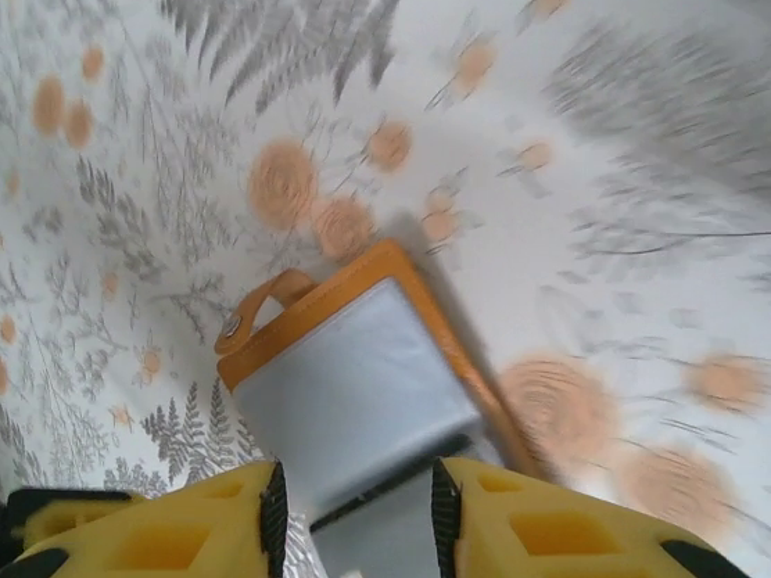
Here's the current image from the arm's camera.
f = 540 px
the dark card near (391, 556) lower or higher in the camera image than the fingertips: lower
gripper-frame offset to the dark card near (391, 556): right by 13 mm, then down by 104 mm, then forward by 66 mm
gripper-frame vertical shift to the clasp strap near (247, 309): down by 44 mm
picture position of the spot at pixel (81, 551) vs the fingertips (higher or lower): lower
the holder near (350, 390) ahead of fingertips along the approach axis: 105 mm
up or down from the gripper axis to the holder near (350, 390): down
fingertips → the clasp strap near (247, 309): 158 mm
